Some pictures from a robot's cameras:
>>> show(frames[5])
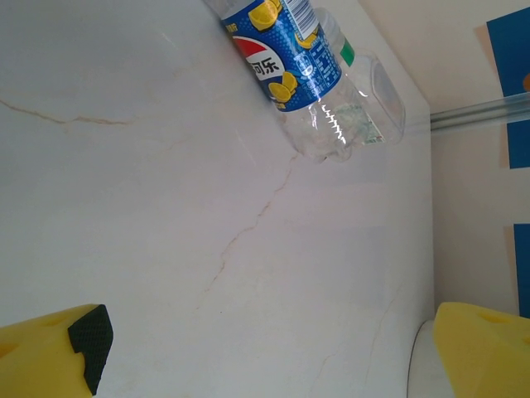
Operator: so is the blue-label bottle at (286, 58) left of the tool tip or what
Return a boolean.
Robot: False
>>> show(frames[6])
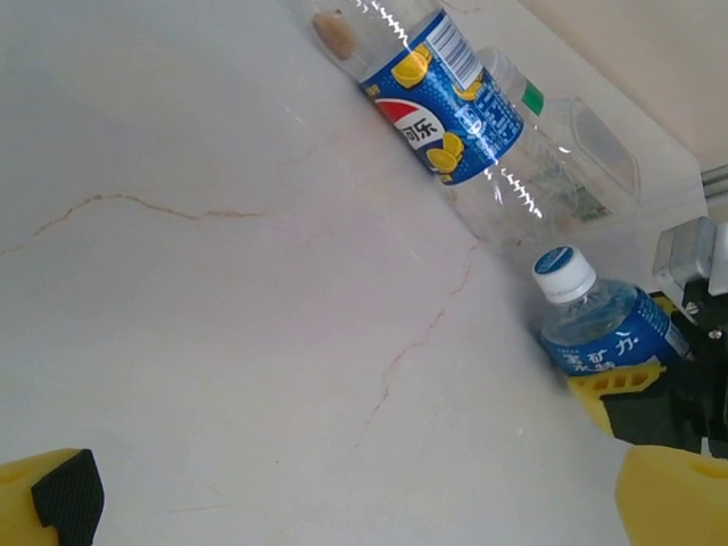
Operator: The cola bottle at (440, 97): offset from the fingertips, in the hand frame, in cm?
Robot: 4.5 right, 4.1 up, 21.4 forward
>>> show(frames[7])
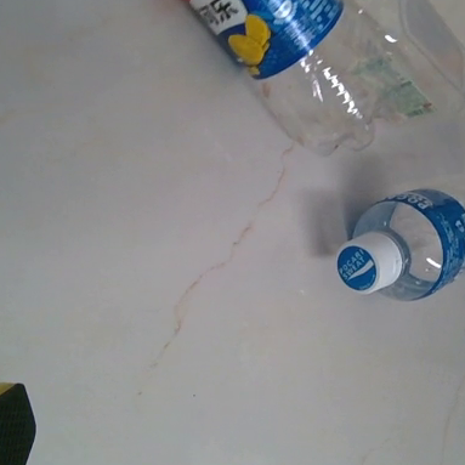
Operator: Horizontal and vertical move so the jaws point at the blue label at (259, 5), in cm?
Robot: 0.3 left, 7.0 up
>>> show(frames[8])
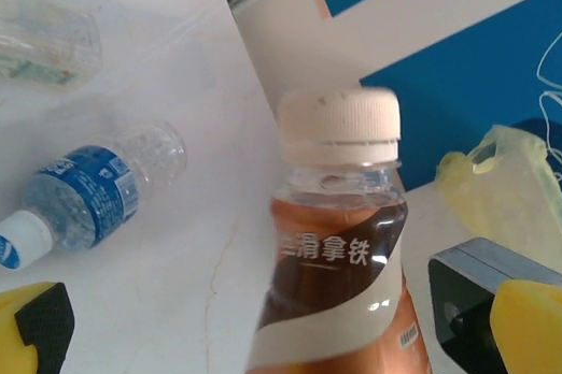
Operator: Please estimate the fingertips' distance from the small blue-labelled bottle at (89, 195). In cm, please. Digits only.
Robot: 21.0
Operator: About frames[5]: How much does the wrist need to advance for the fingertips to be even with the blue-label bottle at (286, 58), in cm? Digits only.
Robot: 16.8
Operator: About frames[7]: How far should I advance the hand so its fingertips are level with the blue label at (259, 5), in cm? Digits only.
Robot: 15.5
